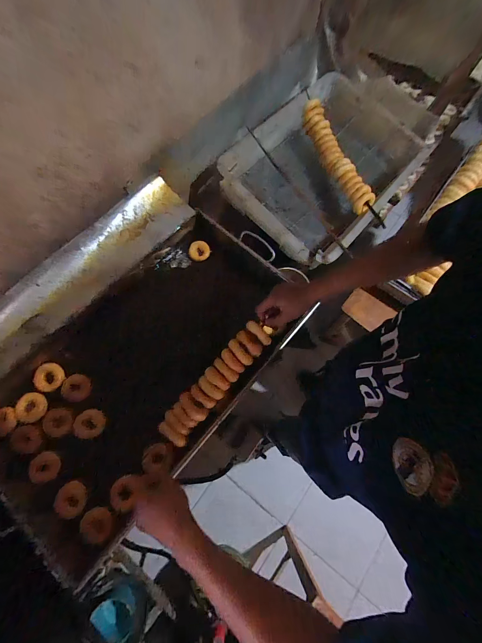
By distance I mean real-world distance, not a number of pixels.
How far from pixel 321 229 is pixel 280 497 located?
4.234 feet

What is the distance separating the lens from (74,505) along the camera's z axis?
686 millimetres

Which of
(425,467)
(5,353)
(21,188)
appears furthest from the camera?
(5,353)

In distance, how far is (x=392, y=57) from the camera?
3.673ft

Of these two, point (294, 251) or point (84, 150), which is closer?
point (84, 150)

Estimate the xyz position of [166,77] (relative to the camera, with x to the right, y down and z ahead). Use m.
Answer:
(-0.208, -0.685, 0.779)

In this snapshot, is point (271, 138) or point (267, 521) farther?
point (267, 521)

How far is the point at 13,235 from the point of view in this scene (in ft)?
1.959

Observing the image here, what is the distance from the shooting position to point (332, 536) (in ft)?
4.387

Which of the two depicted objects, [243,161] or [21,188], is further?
[243,161]

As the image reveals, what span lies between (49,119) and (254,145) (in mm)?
645

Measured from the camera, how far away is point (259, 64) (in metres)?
0.932

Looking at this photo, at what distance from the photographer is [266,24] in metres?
0.787

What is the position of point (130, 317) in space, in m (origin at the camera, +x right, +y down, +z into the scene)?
(-0.349, -0.013, 0.878)

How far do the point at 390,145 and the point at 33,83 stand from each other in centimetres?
110.2

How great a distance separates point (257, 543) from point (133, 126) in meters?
1.659

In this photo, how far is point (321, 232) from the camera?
1002 millimetres

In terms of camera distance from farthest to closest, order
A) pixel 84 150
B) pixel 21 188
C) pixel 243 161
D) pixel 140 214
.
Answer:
pixel 243 161
pixel 140 214
pixel 84 150
pixel 21 188

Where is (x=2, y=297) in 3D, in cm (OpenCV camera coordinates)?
(-56.8, -5.7, 66.1)

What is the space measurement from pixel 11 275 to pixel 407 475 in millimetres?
844

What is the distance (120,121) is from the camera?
64.4cm

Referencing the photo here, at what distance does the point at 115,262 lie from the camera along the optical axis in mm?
808

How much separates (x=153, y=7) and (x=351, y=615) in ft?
6.679
